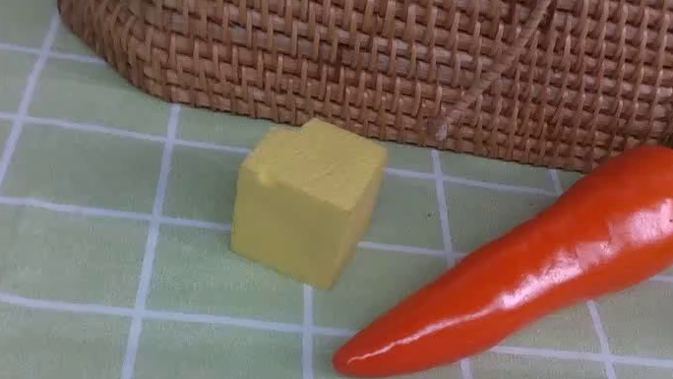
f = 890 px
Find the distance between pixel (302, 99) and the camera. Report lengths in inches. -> Depth: 12.4 inches.
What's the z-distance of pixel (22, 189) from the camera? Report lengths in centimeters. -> Maybe 29.2 centimeters.
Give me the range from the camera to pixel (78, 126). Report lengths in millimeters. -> It's roughly 319 millimeters from the lens.
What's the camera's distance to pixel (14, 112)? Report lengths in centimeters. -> Close to 31.9 centimeters.
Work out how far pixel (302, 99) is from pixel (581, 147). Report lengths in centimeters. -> They're about 10.1 centimeters apart.
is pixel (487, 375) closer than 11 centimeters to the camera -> No.
